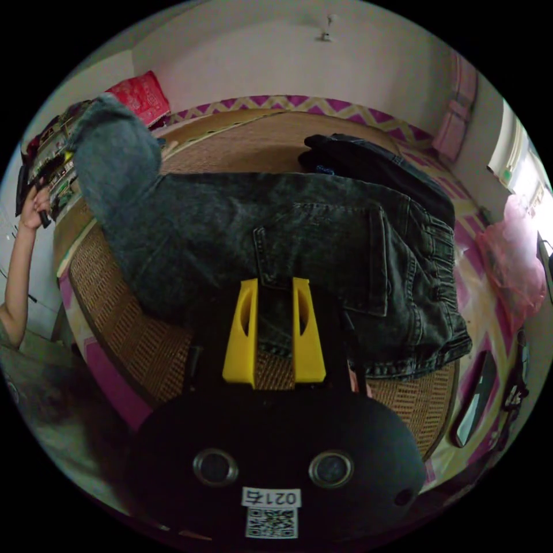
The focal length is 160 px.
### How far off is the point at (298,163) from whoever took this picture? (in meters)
0.42 m

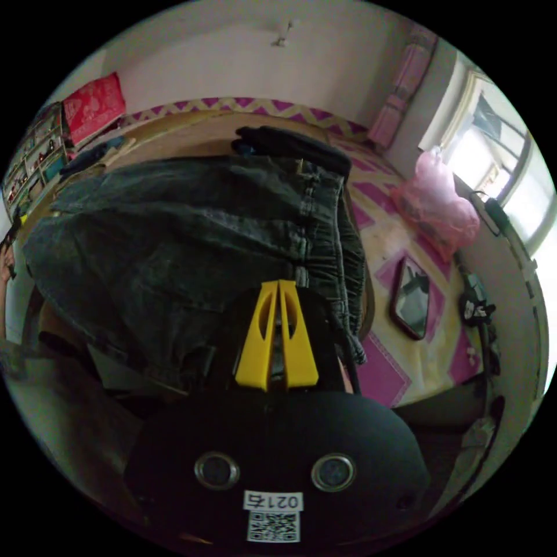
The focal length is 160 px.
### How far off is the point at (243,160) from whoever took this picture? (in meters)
0.41 m

